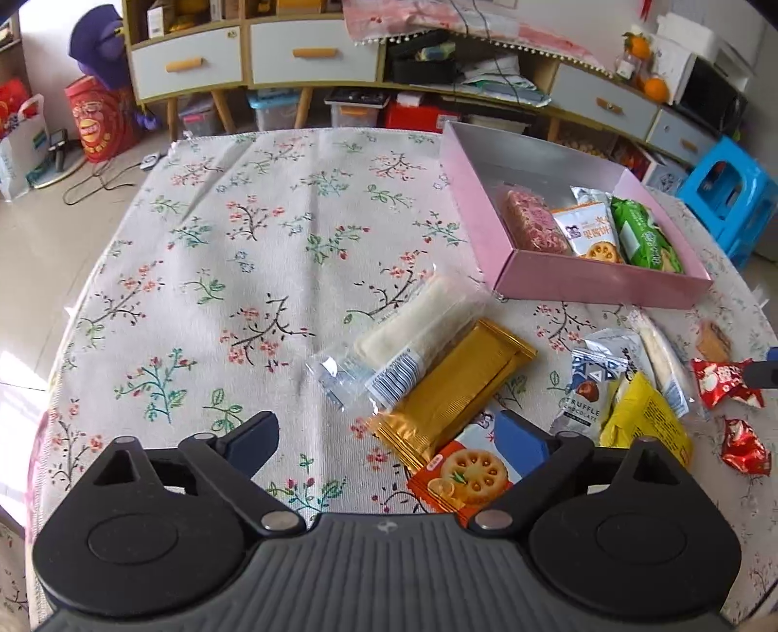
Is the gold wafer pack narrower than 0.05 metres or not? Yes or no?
yes
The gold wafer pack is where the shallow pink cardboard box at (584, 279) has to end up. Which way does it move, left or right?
left
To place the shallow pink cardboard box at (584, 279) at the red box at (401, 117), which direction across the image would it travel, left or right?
left
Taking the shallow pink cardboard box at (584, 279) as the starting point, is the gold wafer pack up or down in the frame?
down
